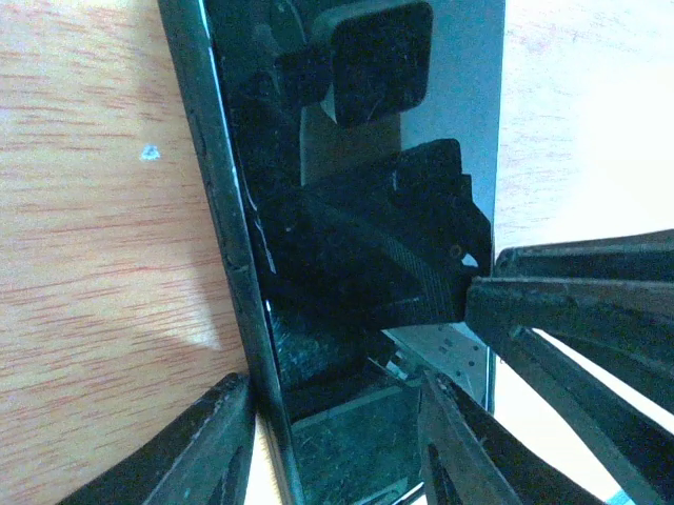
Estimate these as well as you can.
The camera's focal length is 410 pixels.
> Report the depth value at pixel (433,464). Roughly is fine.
around 9 cm
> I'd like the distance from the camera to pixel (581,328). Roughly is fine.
around 9 cm
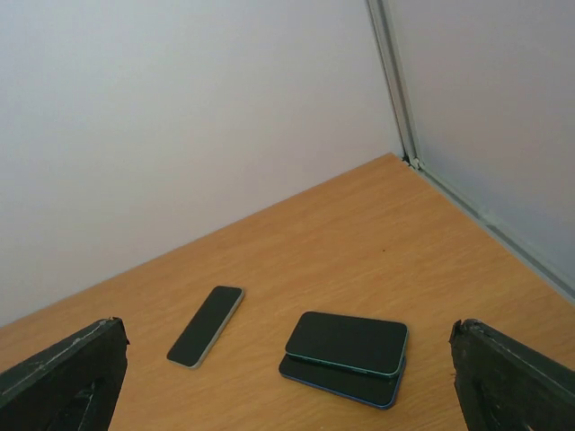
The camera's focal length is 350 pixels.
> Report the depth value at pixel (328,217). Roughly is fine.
around 68 cm
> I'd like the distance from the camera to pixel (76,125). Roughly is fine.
around 65 cm
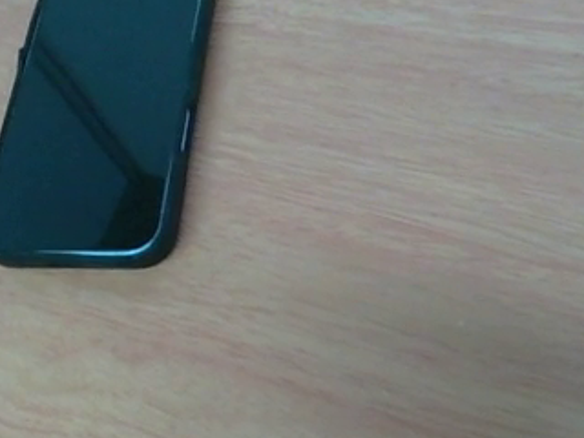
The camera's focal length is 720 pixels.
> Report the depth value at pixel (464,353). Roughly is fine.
around 22 cm
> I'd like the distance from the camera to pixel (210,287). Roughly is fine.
around 24 cm
